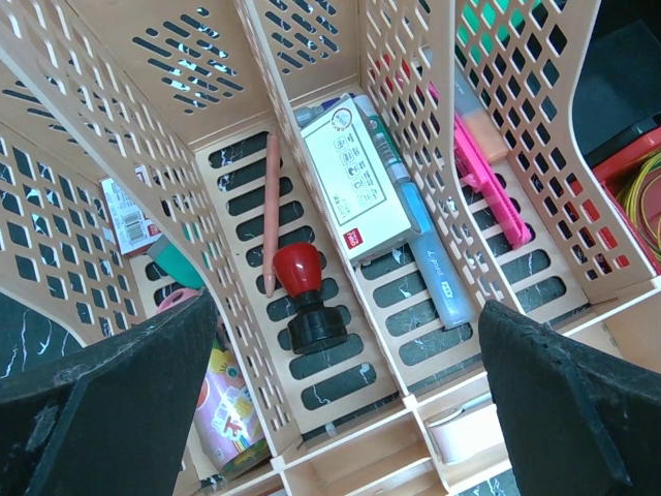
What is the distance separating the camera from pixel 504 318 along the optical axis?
12.3 cm

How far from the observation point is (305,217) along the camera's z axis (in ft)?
1.200

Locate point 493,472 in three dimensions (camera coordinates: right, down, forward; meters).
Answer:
(0.099, 0.136, 0.262)

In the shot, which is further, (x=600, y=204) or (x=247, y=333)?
(x=247, y=333)

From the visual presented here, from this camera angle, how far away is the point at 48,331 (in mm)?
366

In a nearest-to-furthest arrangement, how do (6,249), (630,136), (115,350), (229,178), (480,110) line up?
(115,350)
(6,249)
(630,136)
(480,110)
(229,178)

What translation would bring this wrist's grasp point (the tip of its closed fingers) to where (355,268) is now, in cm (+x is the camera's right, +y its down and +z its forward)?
(1.6, -0.3, 20.1)

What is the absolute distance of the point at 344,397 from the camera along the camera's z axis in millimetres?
330

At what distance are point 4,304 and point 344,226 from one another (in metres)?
0.290

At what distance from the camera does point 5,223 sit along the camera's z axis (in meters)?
0.240

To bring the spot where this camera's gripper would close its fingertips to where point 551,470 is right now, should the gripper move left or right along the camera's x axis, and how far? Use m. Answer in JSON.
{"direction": "right", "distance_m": 0.043}

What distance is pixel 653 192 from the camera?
343mm

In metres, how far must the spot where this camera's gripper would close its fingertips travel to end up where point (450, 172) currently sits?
0.149

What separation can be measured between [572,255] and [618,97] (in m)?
0.159

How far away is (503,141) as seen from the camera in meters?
0.349

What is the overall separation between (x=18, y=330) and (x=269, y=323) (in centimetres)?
20.7

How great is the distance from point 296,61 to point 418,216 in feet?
0.494

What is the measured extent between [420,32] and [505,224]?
0.548ft

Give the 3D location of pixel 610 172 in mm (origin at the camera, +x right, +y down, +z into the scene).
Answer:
(194, -53, 298)

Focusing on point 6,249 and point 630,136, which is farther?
point 630,136

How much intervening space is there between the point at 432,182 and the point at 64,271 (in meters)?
0.247

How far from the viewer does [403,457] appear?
28.6cm

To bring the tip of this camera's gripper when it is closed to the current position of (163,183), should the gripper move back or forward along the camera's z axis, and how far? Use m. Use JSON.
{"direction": "forward", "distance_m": 0.108}

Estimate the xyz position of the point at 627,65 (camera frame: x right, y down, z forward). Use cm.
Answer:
(26.1, -16.0, 37.7)

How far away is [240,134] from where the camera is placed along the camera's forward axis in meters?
0.389

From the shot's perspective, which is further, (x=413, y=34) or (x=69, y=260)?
(x=69, y=260)

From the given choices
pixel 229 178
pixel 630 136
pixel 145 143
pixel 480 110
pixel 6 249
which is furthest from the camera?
pixel 229 178
